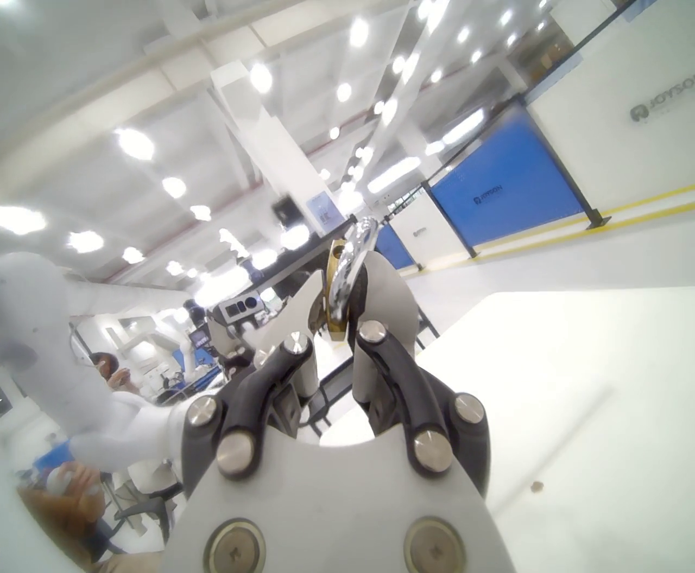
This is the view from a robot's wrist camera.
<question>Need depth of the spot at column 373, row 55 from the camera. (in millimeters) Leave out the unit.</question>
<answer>5139</answer>
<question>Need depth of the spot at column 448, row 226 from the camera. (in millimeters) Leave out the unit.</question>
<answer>3214</answer>
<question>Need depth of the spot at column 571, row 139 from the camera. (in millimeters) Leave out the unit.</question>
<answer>1712</answer>
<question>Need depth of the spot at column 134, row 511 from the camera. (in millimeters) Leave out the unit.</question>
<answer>808</answer>
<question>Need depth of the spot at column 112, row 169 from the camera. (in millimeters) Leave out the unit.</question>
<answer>3992</answer>
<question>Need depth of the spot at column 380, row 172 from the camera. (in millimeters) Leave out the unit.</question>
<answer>7306</answer>
